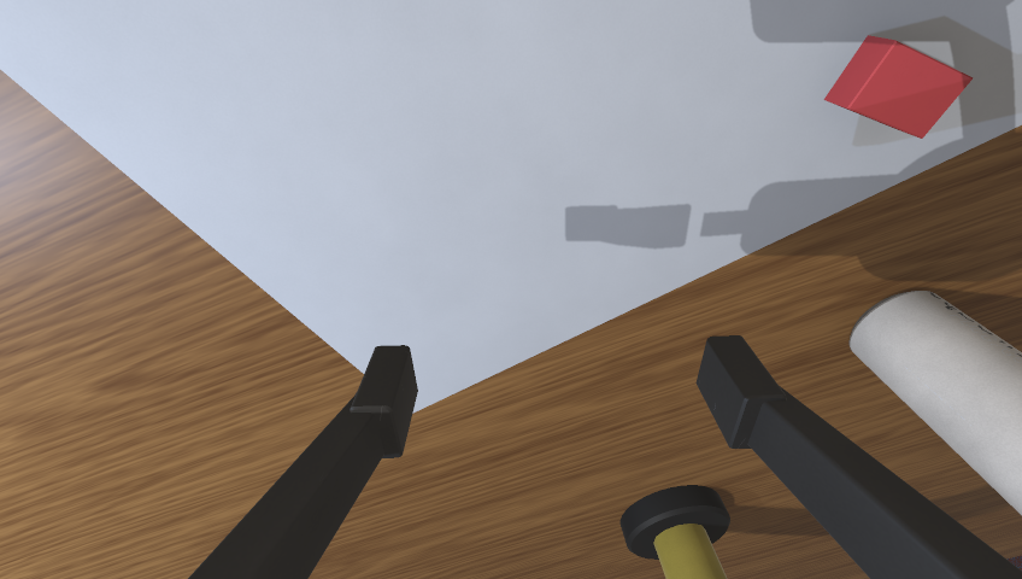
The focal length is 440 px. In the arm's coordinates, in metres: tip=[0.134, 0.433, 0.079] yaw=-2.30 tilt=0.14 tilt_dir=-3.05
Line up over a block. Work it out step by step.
Block: pixel (897, 86)
Going straight down, the gripper lands at: (512, 199)
Error right in the picture ≈ 0.147 m
Error up in the picture ≈ 0.041 m
Picture right, in the arm's axes = (cos(yaw), sin(yaw)) = (cos(-2.30), sin(-2.30)) = (-0.666, -0.746)
Picture up, in the arm's axes = (-sin(yaw), cos(yaw)) = (0.746, -0.666)
Move = error right × picture right + error up × picture up = 0.147 × (-0.666, -0.746) + 0.041 × (0.746, -0.666) = (-0.067, -0.137) m
Goal = tip + move = (0.134, 0.433) + (-0.067, -0.137) = (0.067, 0.296) m
Distance to move = √((-0.067)² + (-0.137)²) = 0.153 m
Lined up to begin with (within 0.02 m)? 0.153 ≥ 0.02, so no
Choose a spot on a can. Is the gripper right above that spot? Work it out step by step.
Can: pixel (951, 380)
Going straight down, the gripper lands at: (512, 199)
Error right in the picture ≈ 0.207 m
Error up in the picture ≈ -0.087 m
Picture right, in the arm's axes = (cos(yaw), sin(yaw)) = (cos(-2.30), sin(-2.30)) = (-0.666, -0.746)
Picture up, in the arm's axes = (-sin(yaw), cos(yaw)) = (0.746, -0.666)
Move = error right × picture right + error up × picture up = 0.207 × (-0.666, -0.746) + (-0.087) × (0.746, -0.666) = (-0.203, -0.096) m
Goal = tip + move = (0.134, 0.433) + (-0.203, -0.096) = (-0.069, 0.337) m
Distance to move = √((-0.203)² + (-0.096)²) = 0.225 m
Lined up (within 0.02 m)? 0.225 ≥ 0.02, so no
